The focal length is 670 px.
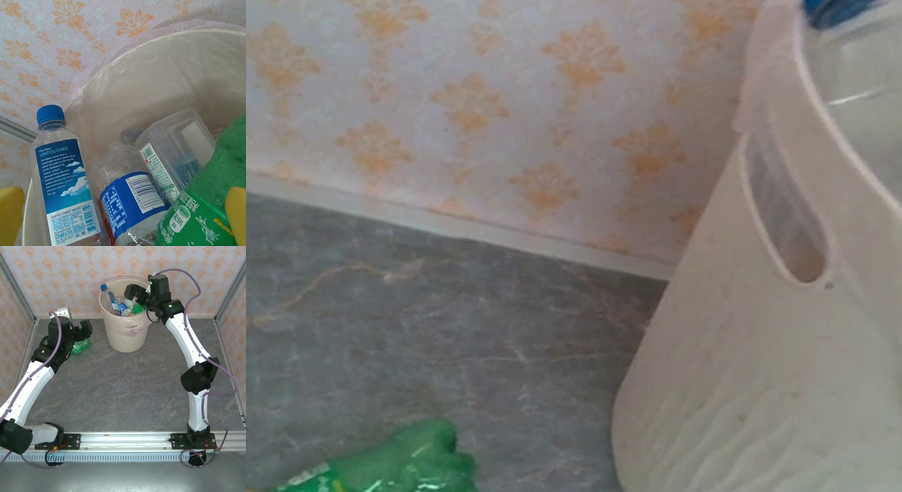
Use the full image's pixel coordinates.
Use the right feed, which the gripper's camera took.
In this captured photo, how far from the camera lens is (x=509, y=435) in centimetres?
44.3

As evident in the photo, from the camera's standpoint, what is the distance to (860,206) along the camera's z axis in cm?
21.4

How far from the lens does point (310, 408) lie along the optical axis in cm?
42.0

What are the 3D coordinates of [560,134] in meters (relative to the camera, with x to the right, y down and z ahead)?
(-0.010, -0.087, 0.523)

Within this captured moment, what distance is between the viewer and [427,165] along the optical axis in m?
0.55

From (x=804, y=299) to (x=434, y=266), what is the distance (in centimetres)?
33.9

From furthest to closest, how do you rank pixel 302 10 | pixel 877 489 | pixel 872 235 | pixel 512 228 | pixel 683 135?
pixel 512 228, pixel 683 135, pixel 302 10, pixel 877 489, pixel 872 235

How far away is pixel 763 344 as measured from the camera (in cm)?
27.5

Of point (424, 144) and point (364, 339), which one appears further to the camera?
point (424, 144)

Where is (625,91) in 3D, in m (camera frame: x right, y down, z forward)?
(0.039, -0.113, 0.493)

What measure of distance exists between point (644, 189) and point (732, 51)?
138 millimetres

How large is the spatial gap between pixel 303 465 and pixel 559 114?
301 mm

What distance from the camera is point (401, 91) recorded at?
1.644ft

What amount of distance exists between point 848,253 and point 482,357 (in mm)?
311

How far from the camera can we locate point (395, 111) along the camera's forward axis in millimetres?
514

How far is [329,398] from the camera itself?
0.43m

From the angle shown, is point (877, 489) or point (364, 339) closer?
point (877, 489)
